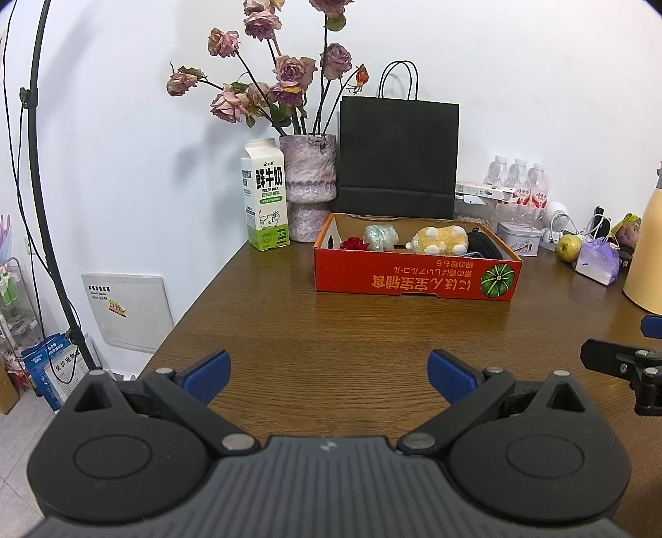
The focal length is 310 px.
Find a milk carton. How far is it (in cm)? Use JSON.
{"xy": [265, 195], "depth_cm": 60.9}
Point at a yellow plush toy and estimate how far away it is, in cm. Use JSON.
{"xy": [440, 240], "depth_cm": 49.3}
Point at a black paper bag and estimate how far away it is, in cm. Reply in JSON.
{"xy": [399, 159], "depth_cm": 60.8}
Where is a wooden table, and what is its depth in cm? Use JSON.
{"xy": [352, 344], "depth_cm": 36.4}
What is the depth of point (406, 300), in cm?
45.8
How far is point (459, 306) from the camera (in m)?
0.438
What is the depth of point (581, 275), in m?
0.541
